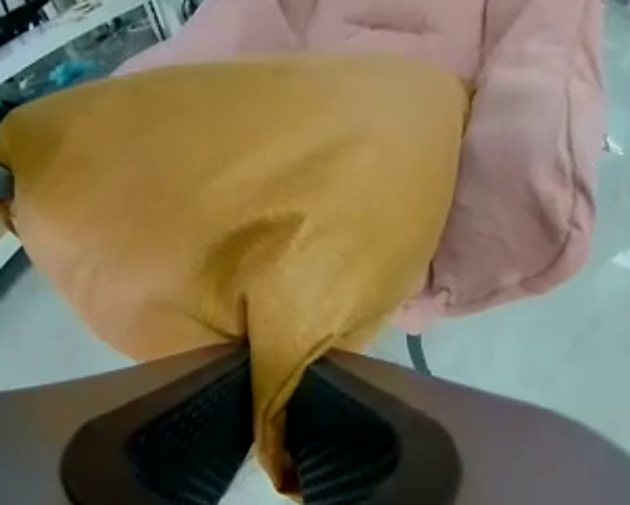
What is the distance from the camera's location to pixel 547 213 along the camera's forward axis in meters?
0.191

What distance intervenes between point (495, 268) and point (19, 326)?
126.6 cm

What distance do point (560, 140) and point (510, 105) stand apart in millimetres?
70

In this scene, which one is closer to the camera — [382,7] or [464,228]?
[464,228]

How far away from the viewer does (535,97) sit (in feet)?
0.797

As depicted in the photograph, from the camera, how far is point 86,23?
0.684 m

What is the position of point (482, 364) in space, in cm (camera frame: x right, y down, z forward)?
(38.5, 26.5, 69.9)

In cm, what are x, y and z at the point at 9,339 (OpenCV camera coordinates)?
(-98.1, 34.4, 77.2)

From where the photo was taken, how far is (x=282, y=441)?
116mm

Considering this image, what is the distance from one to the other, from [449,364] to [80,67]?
192.5 cm

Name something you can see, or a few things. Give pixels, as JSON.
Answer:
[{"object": "cloth", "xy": [270, 443]}, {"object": "cushion", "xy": [234, 184]}]

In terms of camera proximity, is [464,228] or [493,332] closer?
[464,228]

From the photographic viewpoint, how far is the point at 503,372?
0.679 m

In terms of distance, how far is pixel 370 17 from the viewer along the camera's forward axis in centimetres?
51.1

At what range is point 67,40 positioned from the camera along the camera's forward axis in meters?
0.658

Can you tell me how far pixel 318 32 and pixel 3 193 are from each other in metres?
0.614

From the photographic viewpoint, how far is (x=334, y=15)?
0.526 metres

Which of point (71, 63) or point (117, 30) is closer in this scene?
point (71, 63)
